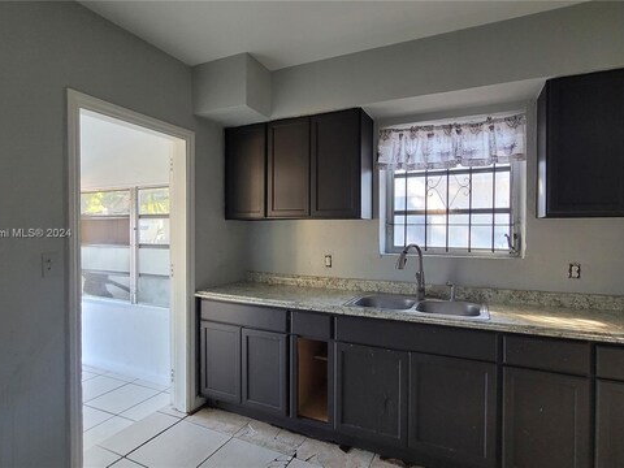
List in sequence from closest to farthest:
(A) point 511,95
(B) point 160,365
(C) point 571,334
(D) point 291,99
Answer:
(C) point 571,334
(A) point 511,95
(D) point 291,99
(B) point 160,365

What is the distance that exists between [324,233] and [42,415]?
2032 millimetres

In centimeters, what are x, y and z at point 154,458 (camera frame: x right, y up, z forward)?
(-95, -135, 207)

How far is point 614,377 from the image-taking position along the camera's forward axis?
1508 millimetres

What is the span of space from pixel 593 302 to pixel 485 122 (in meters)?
1.31

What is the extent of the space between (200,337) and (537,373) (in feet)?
7.25

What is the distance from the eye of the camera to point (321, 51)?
2309 millimetres

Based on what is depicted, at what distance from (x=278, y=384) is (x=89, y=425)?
1.40m

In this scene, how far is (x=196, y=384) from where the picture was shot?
104 inches

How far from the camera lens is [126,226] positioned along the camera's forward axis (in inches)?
135

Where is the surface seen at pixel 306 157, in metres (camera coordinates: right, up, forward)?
(-0.04, 0.58, 2.56)

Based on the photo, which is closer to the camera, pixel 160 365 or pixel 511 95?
pixel 511 95

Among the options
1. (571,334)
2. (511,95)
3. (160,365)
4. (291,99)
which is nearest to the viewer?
(571,334)

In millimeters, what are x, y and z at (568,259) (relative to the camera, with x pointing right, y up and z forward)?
(1618, -159, 2079)

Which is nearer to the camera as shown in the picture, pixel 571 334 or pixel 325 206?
pixel 571 334

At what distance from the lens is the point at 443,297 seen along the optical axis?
239 centimetres

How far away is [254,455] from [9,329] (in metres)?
1.47

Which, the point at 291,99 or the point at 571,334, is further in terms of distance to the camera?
the point at 291,99

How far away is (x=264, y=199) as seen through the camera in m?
2.74

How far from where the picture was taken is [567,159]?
1858 mm

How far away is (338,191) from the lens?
2456 millimetres

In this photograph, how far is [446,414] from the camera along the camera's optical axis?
183cm

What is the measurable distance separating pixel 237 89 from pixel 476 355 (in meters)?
2.26
